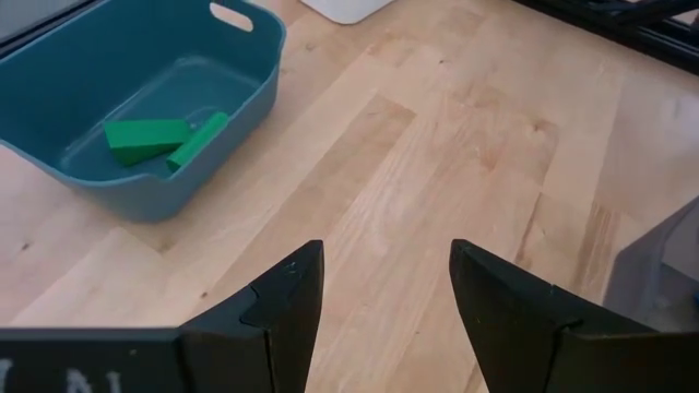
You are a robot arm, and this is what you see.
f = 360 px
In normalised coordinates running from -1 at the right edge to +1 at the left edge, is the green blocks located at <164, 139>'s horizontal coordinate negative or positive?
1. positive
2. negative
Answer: 1.
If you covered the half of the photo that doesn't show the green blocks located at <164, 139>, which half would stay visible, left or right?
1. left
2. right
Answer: 1.
